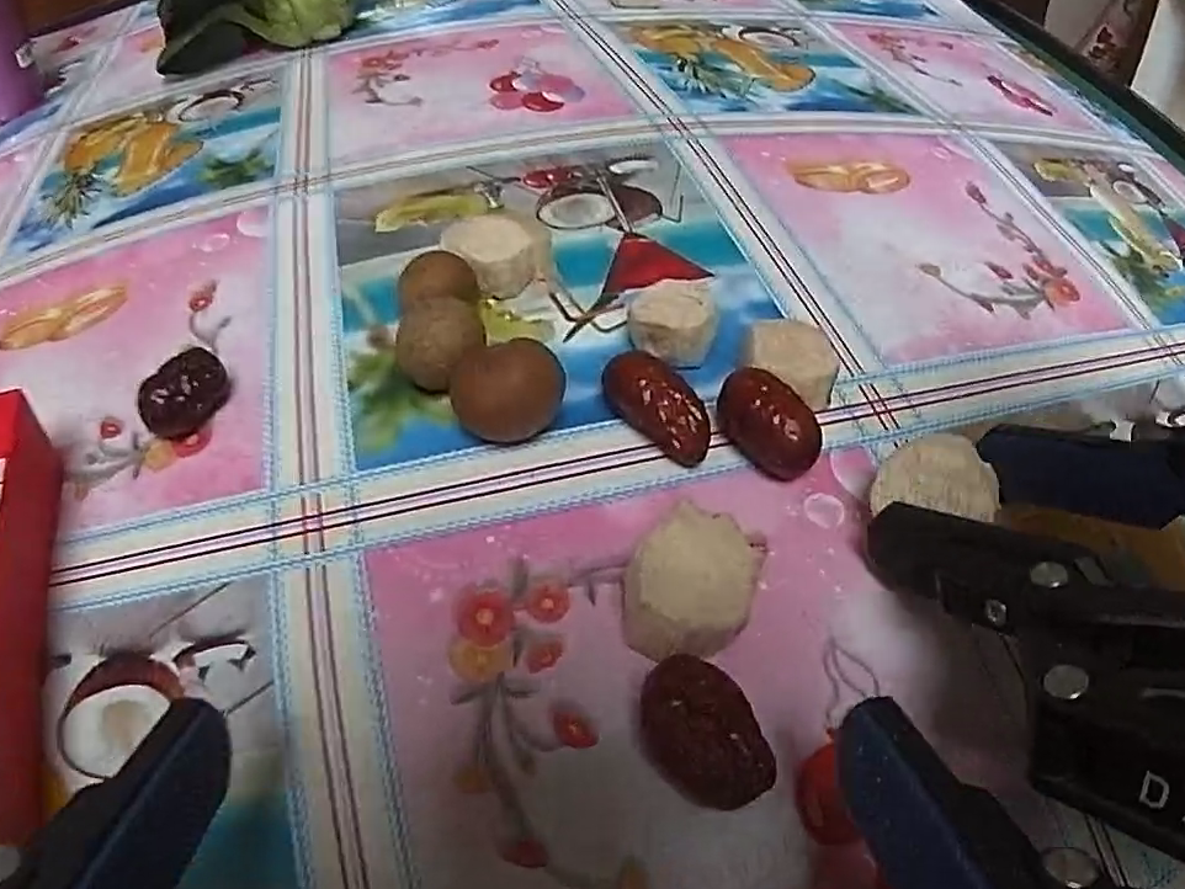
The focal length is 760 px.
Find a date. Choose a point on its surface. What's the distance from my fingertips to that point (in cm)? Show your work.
Where the fingertips would meet: at (529, 693), depth ≈ 13.1 cm
Date: at (651, 399), depth ≈ 17.0 cm
Ahead = object depth - fingertip depth = 17.0 - 13.1 = 3.9 cm
Right of the fingertips ≈ 2.8 cm
Down from the fingertips ≈ -5.7 cm
Straight-line distance = √(ahead² + right² + down²) = √(3.9² + 2.8² + (-5.7)²) = 7.5 cm
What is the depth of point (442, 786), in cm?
13.1
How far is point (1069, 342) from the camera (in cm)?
19.9
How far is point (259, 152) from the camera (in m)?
0.270
